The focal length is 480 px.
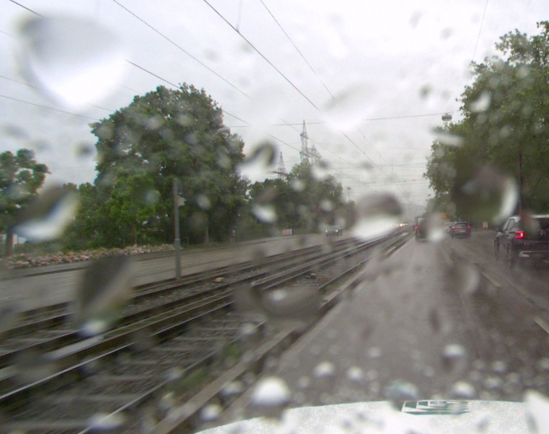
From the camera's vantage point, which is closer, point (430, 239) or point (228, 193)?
point (430, 239)

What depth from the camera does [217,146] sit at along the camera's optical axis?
51.4 m

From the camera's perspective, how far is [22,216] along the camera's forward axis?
31.9 meters

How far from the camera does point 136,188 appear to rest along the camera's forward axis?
47.9 meters

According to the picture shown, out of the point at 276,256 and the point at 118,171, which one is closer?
the point at 276,256

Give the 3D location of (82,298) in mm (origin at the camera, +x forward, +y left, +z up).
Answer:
(13885, 4374, -1996)

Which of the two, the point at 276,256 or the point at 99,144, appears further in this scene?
the point at 99,144

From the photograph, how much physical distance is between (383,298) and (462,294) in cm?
165

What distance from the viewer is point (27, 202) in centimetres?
3156

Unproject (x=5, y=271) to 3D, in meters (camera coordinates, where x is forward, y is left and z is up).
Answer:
(29.83, 12.77, -2.71)

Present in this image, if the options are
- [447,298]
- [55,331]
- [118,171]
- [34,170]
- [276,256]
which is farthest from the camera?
[118,171]

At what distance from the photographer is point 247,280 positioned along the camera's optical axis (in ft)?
54.0

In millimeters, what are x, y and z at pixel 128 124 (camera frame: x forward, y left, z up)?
(49117, 11965, 8118)

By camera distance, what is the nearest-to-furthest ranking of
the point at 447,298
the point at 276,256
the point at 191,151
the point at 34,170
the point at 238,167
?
1. the point at 447,298
2. the point at 276,256
3. the point at 34,170
4. the point at 191,151
5. the point at 238,167

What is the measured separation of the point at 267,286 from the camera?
49.1 feet

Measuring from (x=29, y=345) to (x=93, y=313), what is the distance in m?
2.66

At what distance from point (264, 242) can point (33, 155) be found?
90.2 ft

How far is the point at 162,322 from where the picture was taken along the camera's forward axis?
9.88 m

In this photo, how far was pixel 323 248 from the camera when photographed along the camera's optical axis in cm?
3681

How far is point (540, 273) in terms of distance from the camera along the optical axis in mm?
12033

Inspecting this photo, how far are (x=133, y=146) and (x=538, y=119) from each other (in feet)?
126

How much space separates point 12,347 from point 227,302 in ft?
13.9

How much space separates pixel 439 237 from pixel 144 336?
27.9m
